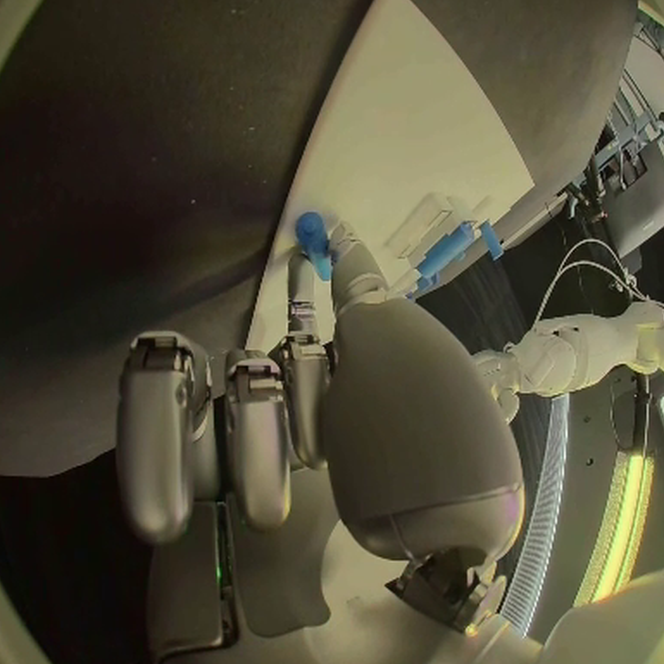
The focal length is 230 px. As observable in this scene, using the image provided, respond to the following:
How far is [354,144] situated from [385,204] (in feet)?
0.180

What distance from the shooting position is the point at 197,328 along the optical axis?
0.146 metres

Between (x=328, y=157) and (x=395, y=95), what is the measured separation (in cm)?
3.3

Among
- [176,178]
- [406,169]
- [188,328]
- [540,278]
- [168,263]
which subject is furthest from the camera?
[540,278]

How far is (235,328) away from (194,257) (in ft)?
0.288

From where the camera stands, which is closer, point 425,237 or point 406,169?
point 406,169

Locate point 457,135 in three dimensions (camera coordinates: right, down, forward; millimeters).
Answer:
(70, -88, 100)

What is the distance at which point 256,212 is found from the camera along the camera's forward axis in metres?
0.095

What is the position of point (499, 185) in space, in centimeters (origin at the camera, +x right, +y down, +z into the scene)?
(17.5, -12.4, 18.6)

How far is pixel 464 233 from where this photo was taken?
0.169 meters

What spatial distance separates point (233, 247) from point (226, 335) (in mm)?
91

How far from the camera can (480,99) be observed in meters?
0.080

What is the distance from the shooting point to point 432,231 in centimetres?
17.4

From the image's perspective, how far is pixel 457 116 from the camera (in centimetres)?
8.7

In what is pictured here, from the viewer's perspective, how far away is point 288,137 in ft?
0.235

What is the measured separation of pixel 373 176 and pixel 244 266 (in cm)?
7.9

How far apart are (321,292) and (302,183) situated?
0.373 ft

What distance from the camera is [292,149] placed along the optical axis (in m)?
0.077

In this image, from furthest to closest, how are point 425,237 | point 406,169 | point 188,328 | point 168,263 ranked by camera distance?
point 425,237
point 188,328
point 406,169
point 168,263

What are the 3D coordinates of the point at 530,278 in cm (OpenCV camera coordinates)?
(220.6, -47.2, 198.1)

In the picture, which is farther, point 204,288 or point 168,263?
point 204,288

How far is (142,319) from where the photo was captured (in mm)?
105

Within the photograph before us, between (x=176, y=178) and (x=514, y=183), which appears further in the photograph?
(x=514, y=183)
